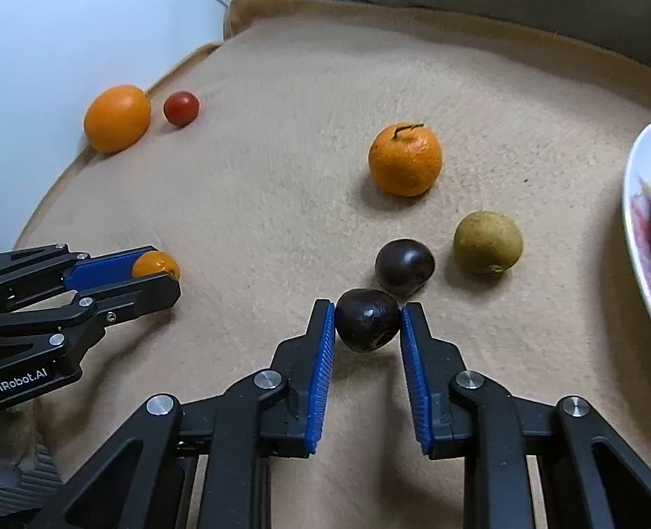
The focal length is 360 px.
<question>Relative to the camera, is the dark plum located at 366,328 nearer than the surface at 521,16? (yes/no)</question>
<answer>Yes.</answer>
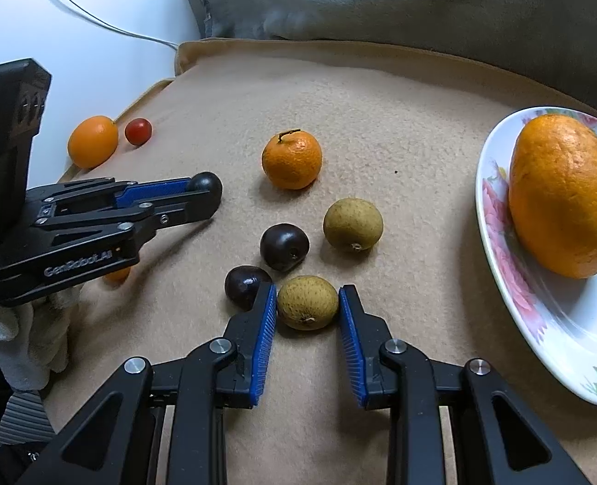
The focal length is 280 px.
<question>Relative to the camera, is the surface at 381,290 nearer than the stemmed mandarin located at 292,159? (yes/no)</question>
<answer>Yes.</answer>
